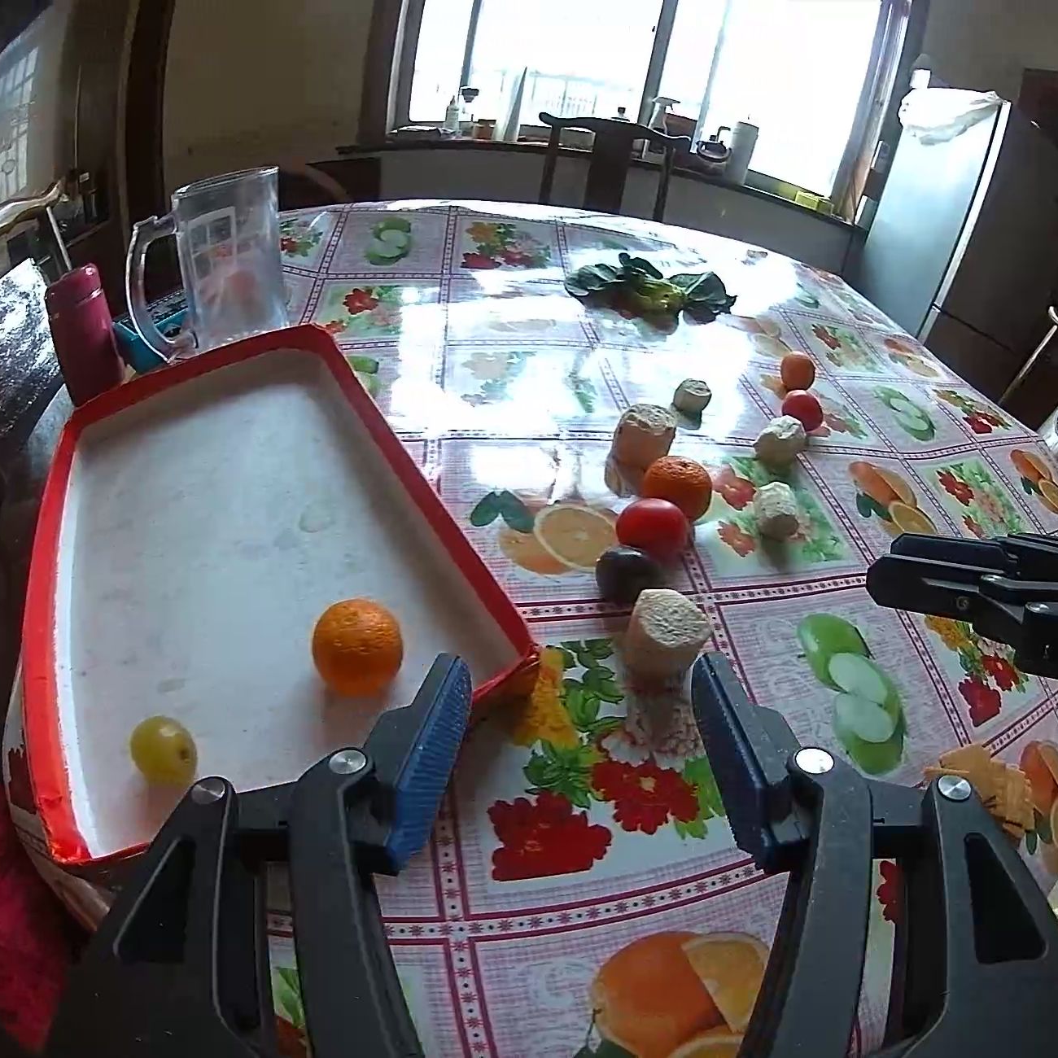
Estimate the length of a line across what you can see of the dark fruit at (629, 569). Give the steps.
True span ≈ 2.5 cm
Opposite edges: (599, 588), (650, 557)
Span in pixels = √((650 − 599)² + (588 − 557)²) = 60 px
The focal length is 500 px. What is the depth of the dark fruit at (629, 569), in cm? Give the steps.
Distance from the camera = focal length × true span / span in pixels = 500 × 2.5 / 60 = 20.8 cm
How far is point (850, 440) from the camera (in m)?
0.366
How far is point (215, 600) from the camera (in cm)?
17.7
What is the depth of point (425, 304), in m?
0.394
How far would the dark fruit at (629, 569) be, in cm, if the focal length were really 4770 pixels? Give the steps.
Distance from the camera = focal length × true span / span in pixels = 4770 × 2.5 / 60 = 198.8 cm
